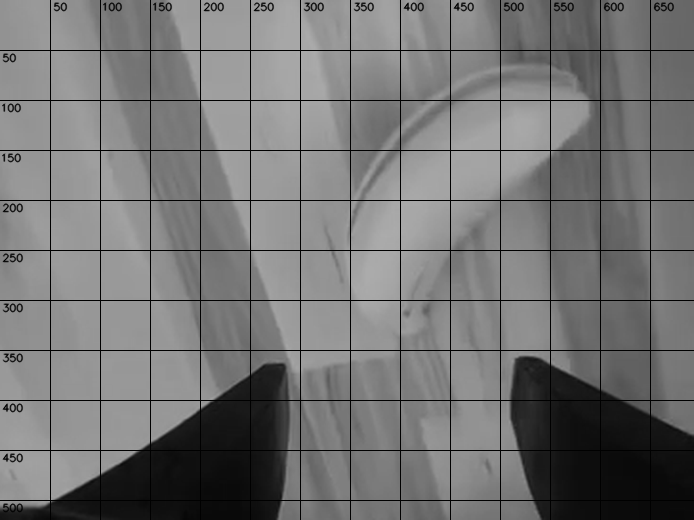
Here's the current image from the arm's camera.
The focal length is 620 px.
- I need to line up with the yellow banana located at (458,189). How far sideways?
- 2.4 centimeters right
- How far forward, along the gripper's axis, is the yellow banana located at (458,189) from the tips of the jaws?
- 7.9 centimeters
